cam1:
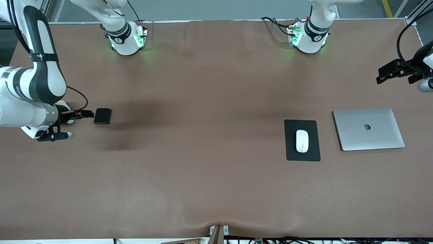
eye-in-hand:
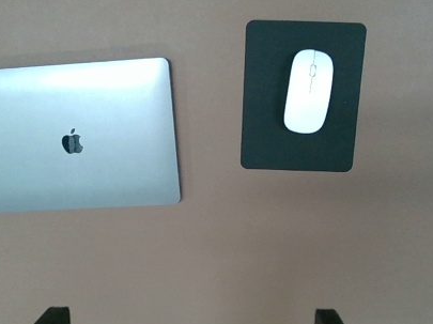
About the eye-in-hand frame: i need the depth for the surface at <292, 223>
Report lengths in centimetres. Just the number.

63.3

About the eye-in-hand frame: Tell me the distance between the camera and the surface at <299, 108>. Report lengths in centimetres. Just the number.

56.5

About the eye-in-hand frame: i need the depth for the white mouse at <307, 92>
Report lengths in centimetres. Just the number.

55.7

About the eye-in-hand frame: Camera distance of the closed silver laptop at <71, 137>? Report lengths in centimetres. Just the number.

60.5

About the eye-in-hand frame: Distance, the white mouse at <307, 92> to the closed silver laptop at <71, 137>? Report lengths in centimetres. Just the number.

34.2

